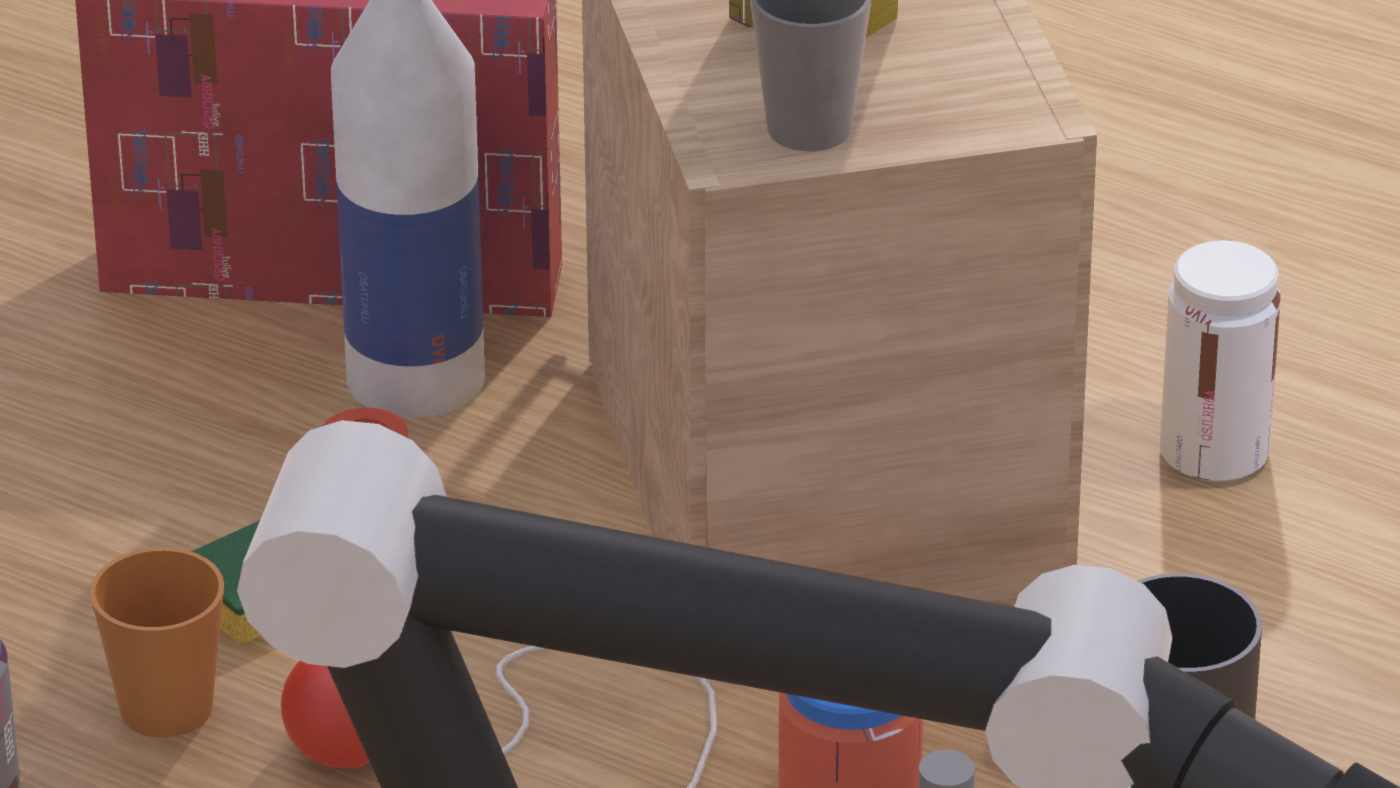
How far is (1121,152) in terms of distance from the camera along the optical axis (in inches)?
144.70

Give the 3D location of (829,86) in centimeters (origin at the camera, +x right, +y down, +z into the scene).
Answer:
(7.3, -17.2, 306.3)

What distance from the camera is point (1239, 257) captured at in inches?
130.98

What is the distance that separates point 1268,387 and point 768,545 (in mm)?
347

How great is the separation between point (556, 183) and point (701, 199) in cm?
45.2

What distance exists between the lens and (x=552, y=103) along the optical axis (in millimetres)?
3460

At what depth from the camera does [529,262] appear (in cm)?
349.9

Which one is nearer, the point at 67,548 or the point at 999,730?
the point at 999,730

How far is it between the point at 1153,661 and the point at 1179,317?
675 millimetres

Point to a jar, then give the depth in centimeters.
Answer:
(1220, 361), 331.8 centimeters

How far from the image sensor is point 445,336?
11.175ft

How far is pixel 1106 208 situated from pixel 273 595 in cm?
117.5

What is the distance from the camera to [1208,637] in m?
3.17

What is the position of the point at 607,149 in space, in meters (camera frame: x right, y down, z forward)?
(-0.056, -0.148, 3.304)

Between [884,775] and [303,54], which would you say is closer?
[884,775]

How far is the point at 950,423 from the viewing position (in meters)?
3.20

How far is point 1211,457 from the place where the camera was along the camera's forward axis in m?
3.36

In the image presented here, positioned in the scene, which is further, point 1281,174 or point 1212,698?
point 1281,174
